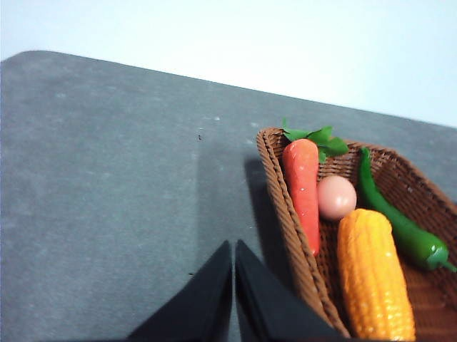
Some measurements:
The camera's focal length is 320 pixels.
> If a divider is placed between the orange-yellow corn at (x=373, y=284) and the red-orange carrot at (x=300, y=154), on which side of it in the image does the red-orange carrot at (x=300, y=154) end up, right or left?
Left
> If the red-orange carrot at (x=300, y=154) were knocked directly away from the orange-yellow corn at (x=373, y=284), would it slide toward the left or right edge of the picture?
Left
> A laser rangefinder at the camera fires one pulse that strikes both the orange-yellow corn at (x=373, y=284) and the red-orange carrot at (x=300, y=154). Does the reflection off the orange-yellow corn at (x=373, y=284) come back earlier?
Yes
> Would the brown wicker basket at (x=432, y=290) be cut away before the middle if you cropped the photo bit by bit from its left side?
No
